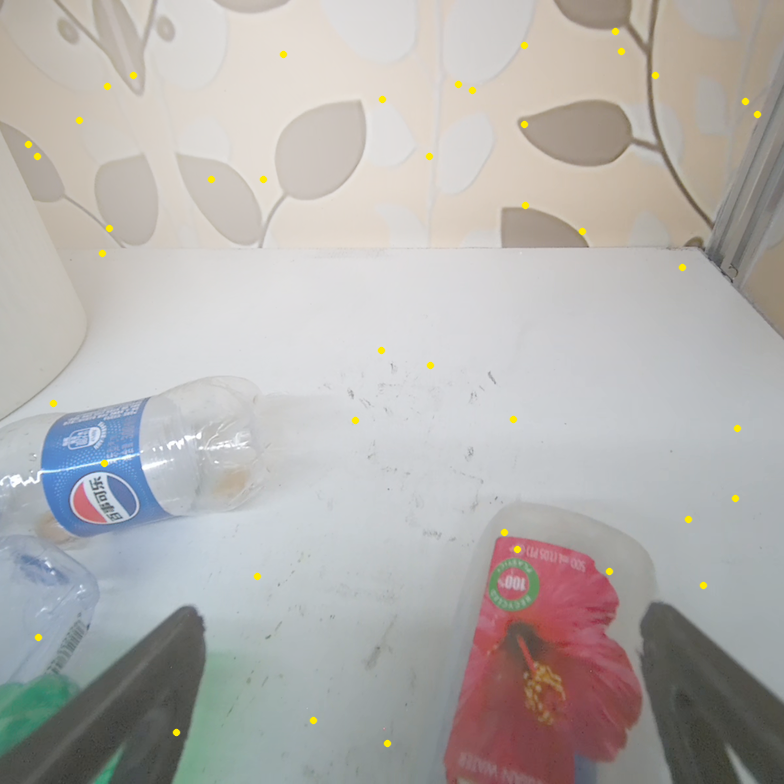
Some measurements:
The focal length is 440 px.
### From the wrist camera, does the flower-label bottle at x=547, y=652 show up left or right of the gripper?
I'm going with right.

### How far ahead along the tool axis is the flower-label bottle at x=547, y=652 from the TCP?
About 1.5 cm along the axis.

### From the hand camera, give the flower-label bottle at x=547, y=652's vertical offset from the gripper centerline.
Around 3.0 cm down, I think.

